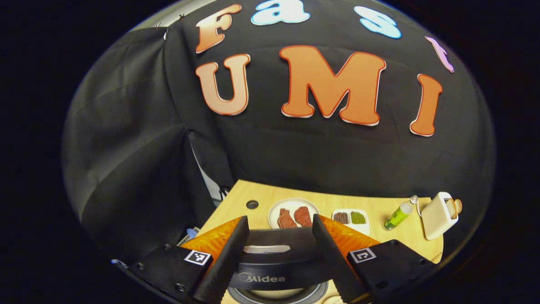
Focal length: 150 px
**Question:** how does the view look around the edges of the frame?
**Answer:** Dark, with a round fisheye border

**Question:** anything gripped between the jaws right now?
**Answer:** No, nothing seems gripped

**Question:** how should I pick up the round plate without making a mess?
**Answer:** Grip it by the rim and keep it level so the food on it doesn't slide off.

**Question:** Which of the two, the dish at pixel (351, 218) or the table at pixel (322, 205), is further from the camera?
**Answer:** The table

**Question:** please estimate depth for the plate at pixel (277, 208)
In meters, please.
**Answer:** 0.578 metres

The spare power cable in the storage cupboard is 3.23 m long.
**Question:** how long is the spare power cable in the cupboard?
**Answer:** The spare power cable is 3.23 m long.

